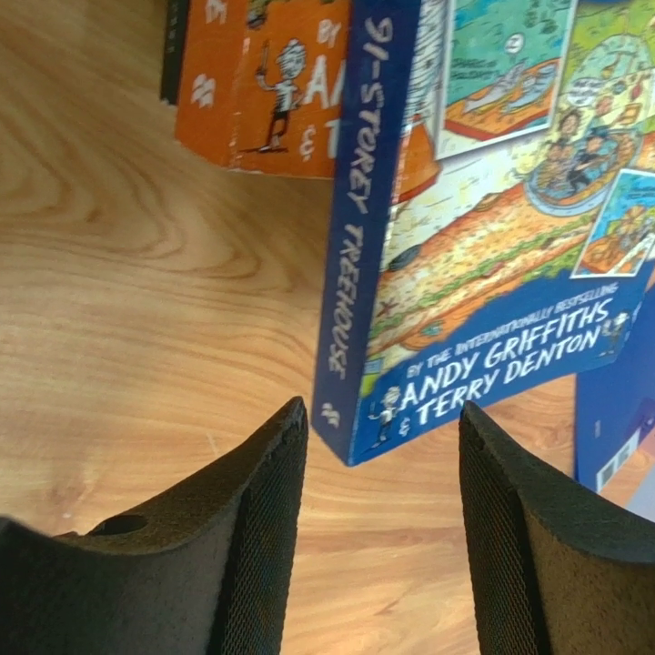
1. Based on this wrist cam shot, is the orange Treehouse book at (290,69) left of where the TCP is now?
yes
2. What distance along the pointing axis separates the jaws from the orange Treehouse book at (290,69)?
~3.5 centimetres
